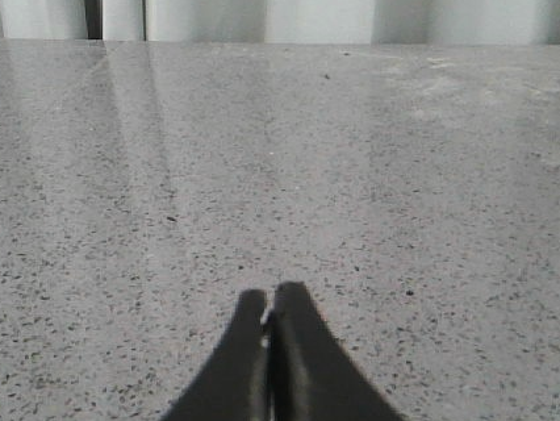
Identify whichever of pixel [321, 130] and pixel [548, 294] lies farther from the camera.
[1] pixel [321, 130] [2] pixel [548, 294]
1
Identify whichever of pixel [149, 11] and pixel [79, 420] lies farther from the camera.
[1] pixel [79, 420] [2] pixel [149, 11]
2
Identify whichever of pixel [441, 246] and pixel [153, 173] lies farther from the camera.
[1] pixel [441, 246] [2] pixel [153, 173]
2
Can you tell how far pixel [107, 350] is from the camera?
[1] 451 millimeters [2] 244 millimeters
2
